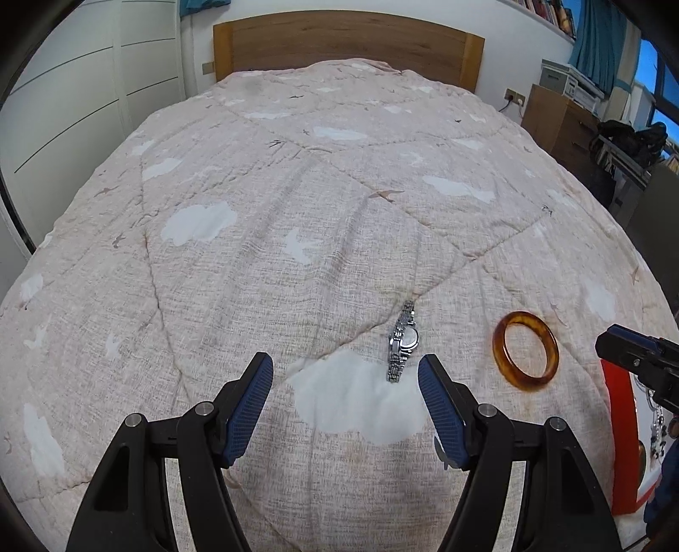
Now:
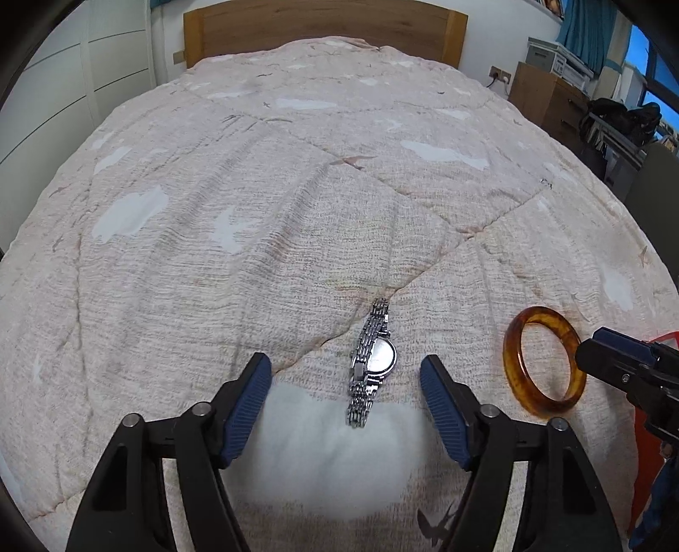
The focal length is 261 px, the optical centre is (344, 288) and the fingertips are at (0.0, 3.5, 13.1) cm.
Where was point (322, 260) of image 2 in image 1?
[369, 272]
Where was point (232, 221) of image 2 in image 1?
[299, 239]
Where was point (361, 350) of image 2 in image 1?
[396, 333]
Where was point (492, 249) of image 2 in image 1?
[490, 269]
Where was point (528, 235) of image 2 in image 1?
[521, 258]
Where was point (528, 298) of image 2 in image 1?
[515, 305]
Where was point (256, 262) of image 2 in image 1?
[326, 271]
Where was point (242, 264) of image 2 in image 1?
[316, 272]
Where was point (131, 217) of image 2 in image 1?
[202, 226]
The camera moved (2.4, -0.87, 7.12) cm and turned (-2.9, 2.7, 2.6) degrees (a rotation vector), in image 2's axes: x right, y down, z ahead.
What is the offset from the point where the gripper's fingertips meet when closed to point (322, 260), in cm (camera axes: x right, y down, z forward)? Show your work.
Same point in image 1: (369, 272)
Lens distortion: small
With the camera's turn undone = (369, 272) rotated by (2.9, -2.7, -2.6) degrees = (356, 258)
Parallax in x = 356 - 322 = 34 px
Pixels from centre = 356 - 344 = 12 px
Depth = (focal length * move right - pixels from centre * move ahead) / parallax = (261 * 2.4 - 12 * 7.12) / 34 = (626.4 - 85.44) / 34 = 540.96 / 34 = 15.9 cm
Right of the camera = (x - centre x) * depth / focal length = (322 - 344) * 15.9 / 261 = -1.3 cm
Down from the camera = (y - centre y) * depth / focal length = (260 - 288) * 15.9 / 261 = -1.7 cm
Offset = (right, down, depth) - fingertips = (-1.3, -1.7, 15.9) - (0.0, 3.5, 13.1) = (-1.3, -5.2, 2.8) cm
Between the fingers? no
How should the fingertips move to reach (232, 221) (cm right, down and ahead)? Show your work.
Same point in image 1: (299, 239)
Lens distortion: too large to triangulate
Depth ~ 17.5 cm
Right of the camera ~ -8.2 cm
Down from the camera ~ -5.0 cm
Offset = (right, down, depth) - fingertips = (-8.2, -5.0, 17.5) - (0.0, 3.5, 13.1) = (-8.2, -8.5, 4.4) cm
Between the fingers? no
